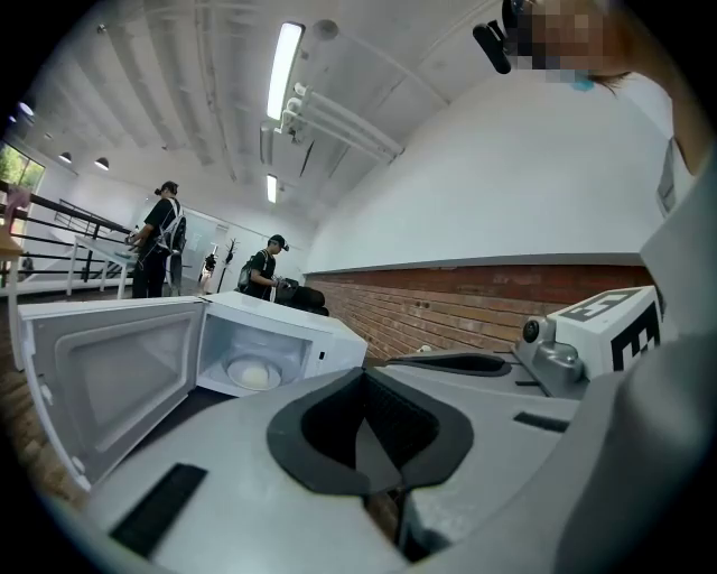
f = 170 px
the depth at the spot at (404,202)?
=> Somewhere near 1262mm.
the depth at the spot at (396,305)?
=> Somewhere near 1219mm.
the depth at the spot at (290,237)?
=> Somewhere near 4602mm.
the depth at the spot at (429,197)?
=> Somewhere near 1018mm.
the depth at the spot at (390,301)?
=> Somewhere near 1288mm.
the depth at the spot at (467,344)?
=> Somewhere near 694mm.
